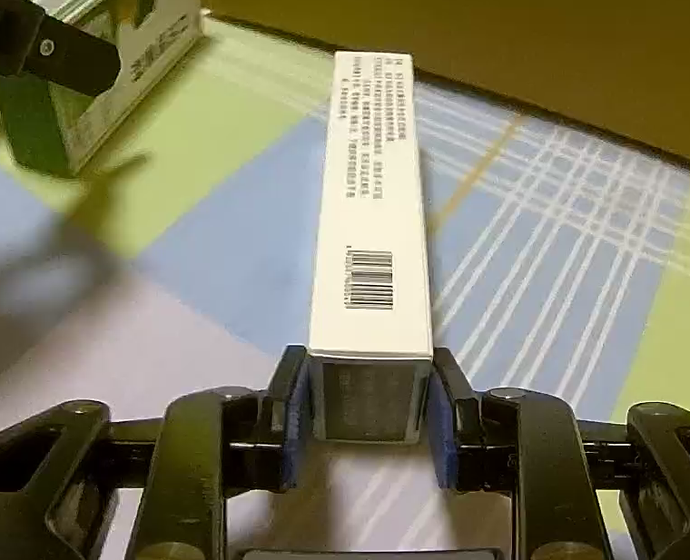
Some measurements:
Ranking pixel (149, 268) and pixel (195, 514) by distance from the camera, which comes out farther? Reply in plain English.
It would be pixel (149, 268).
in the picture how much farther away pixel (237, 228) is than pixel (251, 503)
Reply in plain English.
Approximately 5.9 cm.
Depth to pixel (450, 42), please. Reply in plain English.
Looks like 25.3 cm.
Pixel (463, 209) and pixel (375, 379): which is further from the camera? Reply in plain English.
Pixel (463, 209) is more distant.
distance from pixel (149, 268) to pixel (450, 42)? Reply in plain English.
Looks like 14.4 cm.
